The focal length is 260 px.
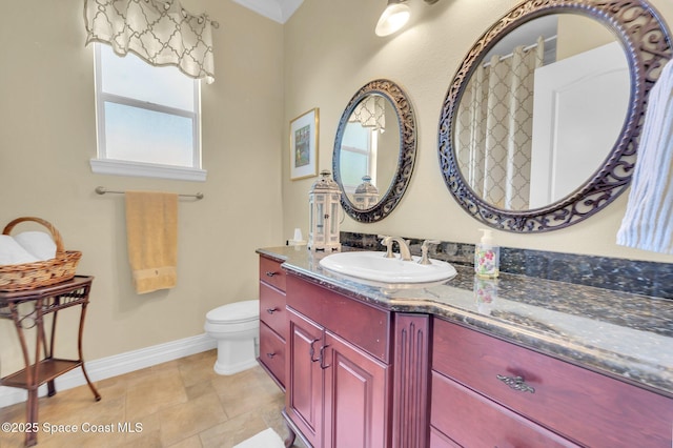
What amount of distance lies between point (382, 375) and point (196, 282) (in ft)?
6.03

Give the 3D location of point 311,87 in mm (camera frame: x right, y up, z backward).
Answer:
(-196, 1079, -2074)

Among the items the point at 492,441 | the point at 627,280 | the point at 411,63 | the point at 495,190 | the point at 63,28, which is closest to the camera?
the point at 492,441

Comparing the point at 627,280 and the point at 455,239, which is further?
the point at 455,239

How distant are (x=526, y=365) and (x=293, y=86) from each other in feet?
7.99

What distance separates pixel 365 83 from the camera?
1.60 meters

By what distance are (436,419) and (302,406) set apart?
0.66 m

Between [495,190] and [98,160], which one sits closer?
[495,190]

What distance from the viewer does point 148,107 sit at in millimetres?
1895

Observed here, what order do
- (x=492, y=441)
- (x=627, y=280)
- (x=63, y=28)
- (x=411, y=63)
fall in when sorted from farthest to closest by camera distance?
(x=63, y=28) → (x=411, y=63) → (x=627, y=280) → (x=492, y=441)

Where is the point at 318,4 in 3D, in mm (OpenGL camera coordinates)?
(-137, 1638, -1955)

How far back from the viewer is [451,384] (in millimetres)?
642

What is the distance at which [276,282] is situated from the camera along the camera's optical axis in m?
1.42

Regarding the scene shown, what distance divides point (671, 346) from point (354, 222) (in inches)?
53.4

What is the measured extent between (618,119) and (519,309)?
656 mm

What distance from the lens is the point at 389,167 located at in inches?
56.5

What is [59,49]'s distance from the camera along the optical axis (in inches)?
61.6

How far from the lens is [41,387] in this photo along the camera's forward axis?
1.56 metres

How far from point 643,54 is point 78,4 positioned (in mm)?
2728

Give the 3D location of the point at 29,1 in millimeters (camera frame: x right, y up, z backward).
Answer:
(-1742, 1264, -1487)

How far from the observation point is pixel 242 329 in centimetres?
176

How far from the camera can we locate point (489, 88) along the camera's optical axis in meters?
1.05
